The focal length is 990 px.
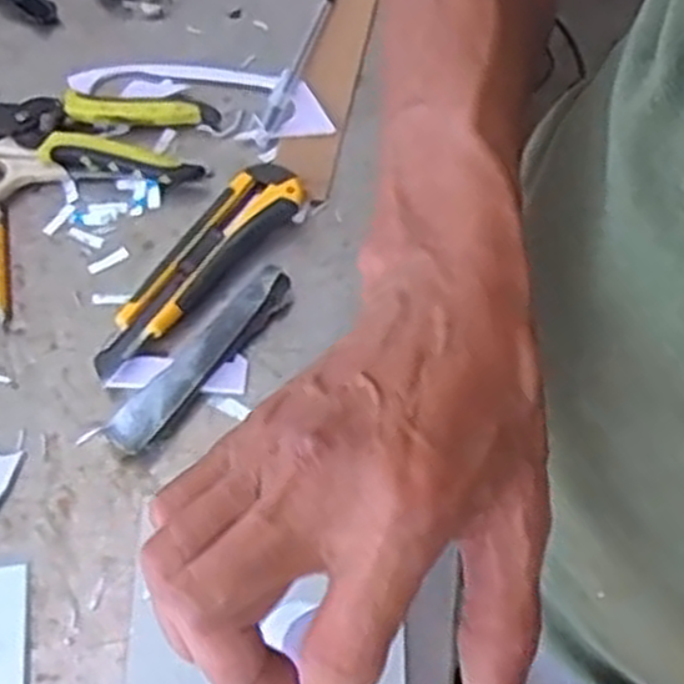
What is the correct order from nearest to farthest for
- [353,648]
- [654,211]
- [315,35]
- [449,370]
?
[353,648] → [449,370] → [654,211] → [315,35]

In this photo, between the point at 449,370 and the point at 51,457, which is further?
the point at 51,457

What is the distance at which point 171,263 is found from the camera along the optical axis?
0.584 metres

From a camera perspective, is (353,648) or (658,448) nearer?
(353,648)

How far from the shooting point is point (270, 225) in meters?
0.602

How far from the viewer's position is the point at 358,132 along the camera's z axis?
63.6 centimetres

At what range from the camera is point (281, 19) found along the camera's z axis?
27.37 inches

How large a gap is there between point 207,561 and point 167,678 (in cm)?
26.4

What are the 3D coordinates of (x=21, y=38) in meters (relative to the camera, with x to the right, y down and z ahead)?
(-0.222, -0.210, 0.689)

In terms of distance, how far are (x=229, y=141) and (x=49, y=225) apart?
12.6 cm

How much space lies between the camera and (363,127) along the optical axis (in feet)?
2.092

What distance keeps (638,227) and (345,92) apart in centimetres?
37.5

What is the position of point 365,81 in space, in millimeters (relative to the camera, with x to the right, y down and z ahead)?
(15, -171, 655)

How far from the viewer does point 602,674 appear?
0.444 metres

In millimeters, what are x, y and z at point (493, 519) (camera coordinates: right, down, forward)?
(43, 51, 283)

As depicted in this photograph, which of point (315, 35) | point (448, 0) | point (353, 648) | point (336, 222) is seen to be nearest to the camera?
point (353, 648)

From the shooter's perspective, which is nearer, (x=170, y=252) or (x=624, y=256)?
(x=624, y=256)

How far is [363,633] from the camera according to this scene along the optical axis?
0.826 feet

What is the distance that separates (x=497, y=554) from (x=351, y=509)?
5.2 cm

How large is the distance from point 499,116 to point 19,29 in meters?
0.477

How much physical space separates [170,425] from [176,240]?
4.90 inches

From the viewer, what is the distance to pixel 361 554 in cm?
25.3

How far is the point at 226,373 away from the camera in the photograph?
0.563 meters
